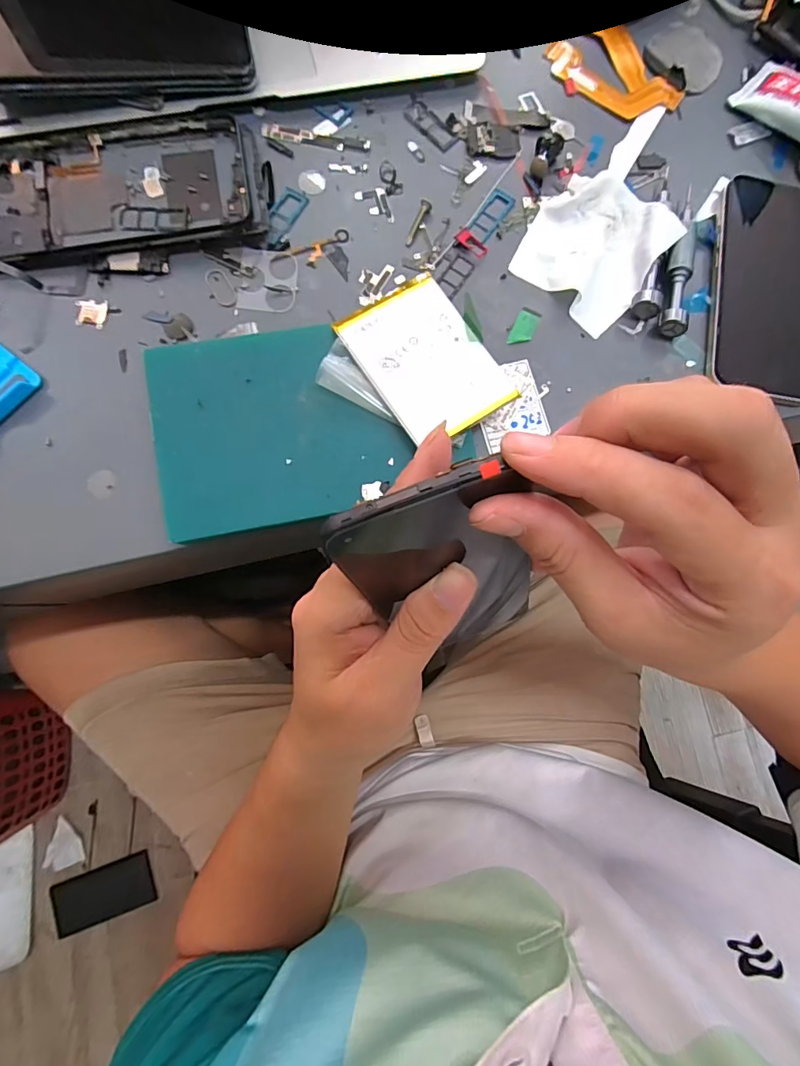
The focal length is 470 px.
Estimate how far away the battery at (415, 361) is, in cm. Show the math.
Edges: (381, 300), (472, 426)
True span ≈ 8.6 cm
Span in pixels = sqrt((472 - 381)^2 + (426 - 300)^2) = 155 px
Distance from the camera = focal length * true span / span in pixels = 470 * 8.6 / 155 = 26.1 cm
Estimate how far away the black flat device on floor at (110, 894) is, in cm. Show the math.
Edges: (52, 913), (153, 873)
True span ≈ 19.9 cm
Span in pixels = sqrt((153 - 52)^2 + (913 - 873)^2) = 109 px
Distance from the camera = focal length * true span / span in pixels = 470 * 19.9 / 109 = 85.8 cm
